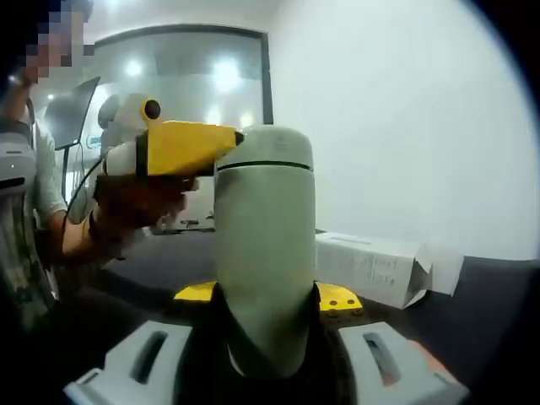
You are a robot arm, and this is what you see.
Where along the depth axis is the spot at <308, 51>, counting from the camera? Depth: 64.1 cm.
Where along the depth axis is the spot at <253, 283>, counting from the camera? Depth: 7.7 cm.
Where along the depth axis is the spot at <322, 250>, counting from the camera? Depth: 24.7 cm.
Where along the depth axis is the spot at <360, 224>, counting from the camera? Depth: 50.3 cm.
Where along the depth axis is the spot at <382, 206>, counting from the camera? Depth: 42.5 cm.
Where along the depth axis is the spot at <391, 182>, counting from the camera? Depth: 39.2 cm.
